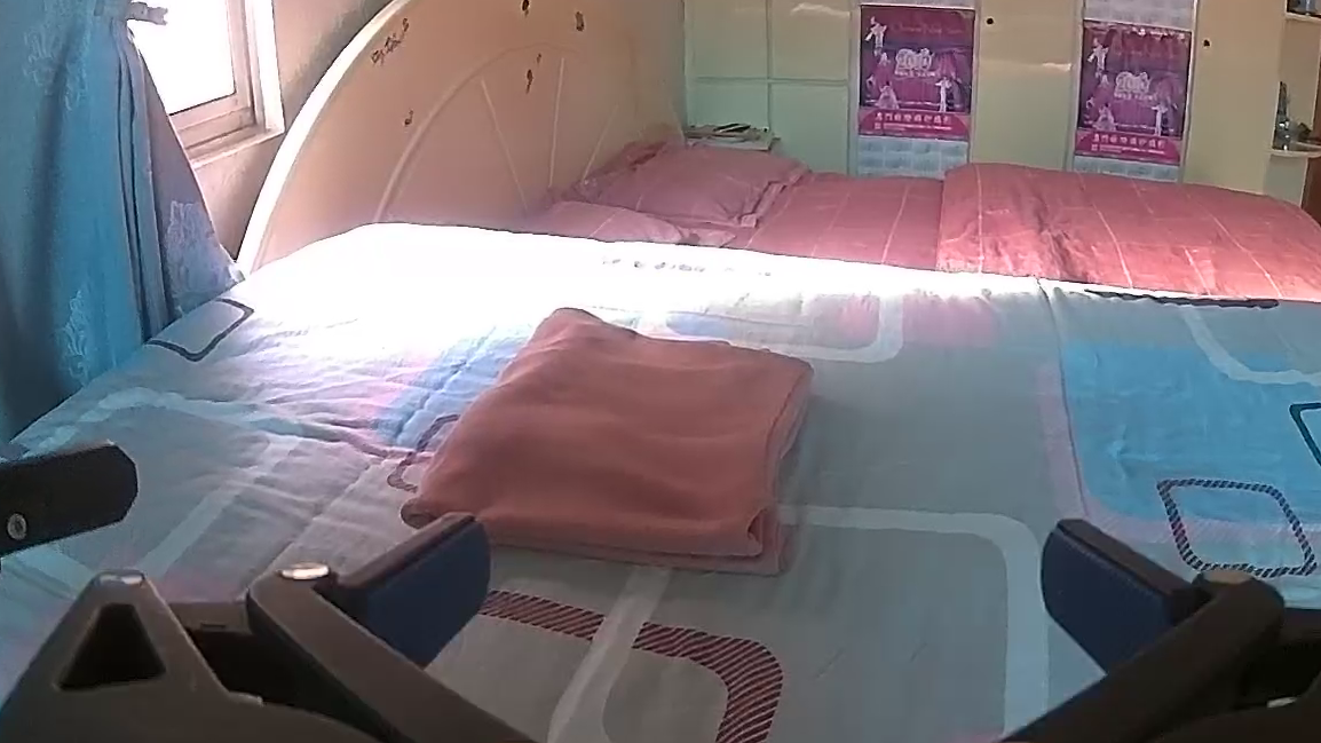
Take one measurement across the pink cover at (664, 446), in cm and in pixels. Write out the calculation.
True size: about 21.2 cm
Edge pixels: (464, 414), (779, 465)
Size in pixels = sqrt((779 - 464)^2 + (465 - 414)^2) = 319 px
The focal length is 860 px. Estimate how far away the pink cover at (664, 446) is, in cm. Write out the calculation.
Distance from the camera = focal length * true size / size in pixels = 860 * 21.2 / 319 = 57.2 cm
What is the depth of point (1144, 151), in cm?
260.9
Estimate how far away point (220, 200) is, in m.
1.004
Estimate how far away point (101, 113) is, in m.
0.616
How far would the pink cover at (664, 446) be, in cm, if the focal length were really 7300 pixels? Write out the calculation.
Distance from the camera = focal length * true size / size in pixels = 7300 * 21.2 / 319 = 485.1 cm
